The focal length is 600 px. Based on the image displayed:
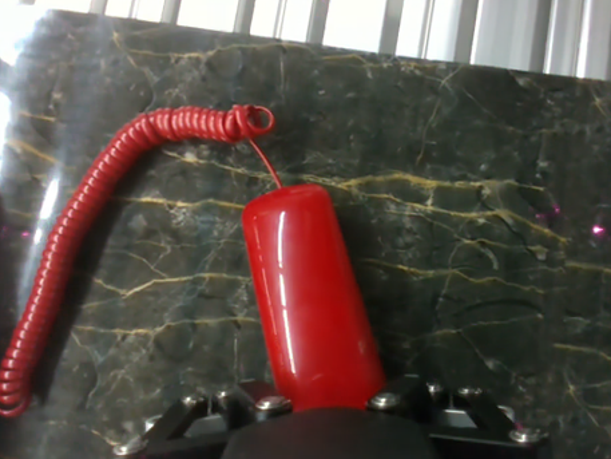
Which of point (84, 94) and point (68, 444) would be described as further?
point (84, 94)

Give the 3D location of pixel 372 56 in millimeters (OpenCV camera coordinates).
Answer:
(36, -92, 318)

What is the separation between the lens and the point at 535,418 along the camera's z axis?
0.289 meters

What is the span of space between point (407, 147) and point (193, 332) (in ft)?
0.471

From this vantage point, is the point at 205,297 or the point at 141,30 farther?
the point at 141,30

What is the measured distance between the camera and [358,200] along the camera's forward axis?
30.9 cm

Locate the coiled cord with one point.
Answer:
(64, 233)

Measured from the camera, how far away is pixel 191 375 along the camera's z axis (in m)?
0.304

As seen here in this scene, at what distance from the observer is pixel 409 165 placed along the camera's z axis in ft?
1.013

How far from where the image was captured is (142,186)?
0.318m

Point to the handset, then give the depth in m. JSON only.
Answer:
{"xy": [306, 305], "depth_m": 0.225}

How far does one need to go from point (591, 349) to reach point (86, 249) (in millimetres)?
257

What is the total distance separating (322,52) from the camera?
321 mm

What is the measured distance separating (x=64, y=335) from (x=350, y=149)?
0.563ft

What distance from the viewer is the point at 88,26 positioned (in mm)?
332

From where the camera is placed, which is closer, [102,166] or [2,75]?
[102,166]

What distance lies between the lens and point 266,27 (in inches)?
12.83

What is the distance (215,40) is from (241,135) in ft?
0.212

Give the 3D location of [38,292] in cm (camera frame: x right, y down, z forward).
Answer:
(-12.8, 3.0, 30.0)
